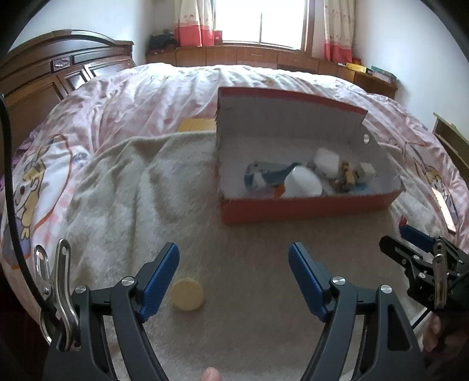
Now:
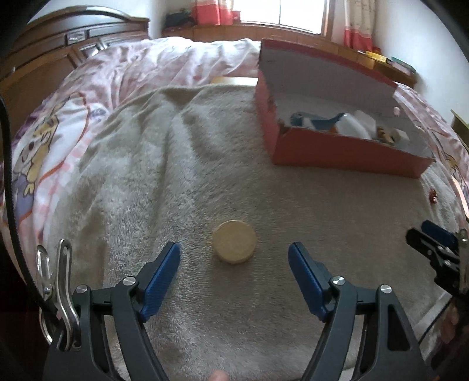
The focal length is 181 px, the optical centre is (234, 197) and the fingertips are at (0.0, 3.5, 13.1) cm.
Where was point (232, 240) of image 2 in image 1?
[186, 294]
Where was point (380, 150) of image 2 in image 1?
[332, 202]
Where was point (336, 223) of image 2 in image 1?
[281, 275]
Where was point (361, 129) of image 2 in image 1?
[312, 181]
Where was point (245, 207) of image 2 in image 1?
[197, 266]
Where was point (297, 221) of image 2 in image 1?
[242, 276]
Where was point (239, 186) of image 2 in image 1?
[192, 247]
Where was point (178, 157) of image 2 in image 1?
[143, 222]
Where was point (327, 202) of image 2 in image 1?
[273, 256]
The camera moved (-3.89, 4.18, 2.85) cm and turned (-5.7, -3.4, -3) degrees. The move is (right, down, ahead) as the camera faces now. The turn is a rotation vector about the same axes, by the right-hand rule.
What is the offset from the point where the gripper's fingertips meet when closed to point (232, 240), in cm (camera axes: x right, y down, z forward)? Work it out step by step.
In image 1: (186, 294)
Lens distortion: too large to triangulate
Depth: about 12.6 cm
Right of the camera = (x - centre x) * depth / focal length = (232 - 234) * 12.6 / 181 = -0.1 cm
Down from the camera = (y - centre y) * depth / focal length = (240 - 197) * 12.6 / 181 = 3.0 cm
From the fingertips = (right, down, depth) - fingertips = (-0.1, 3.0, 12.6) - (0.0, 3.5, 13.1) = (-0.1, -0.5, -0.5) cm
Between the fingers? yes
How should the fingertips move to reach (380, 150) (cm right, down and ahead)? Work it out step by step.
In image 1: (332, 202)
Lens distortion: too large to triangulate
Depth: about 13.6 cm
Right of the camera: about 15.0 cm
Down from the camera: about -4.8 cm
From the fingertips = (right, down, depth) - fingertips = (15.0, -4.8, 13.6) - (0.0, 3.5, 13.1) = (15.0, -8.3, 0.5) cm
Between the fingers? no
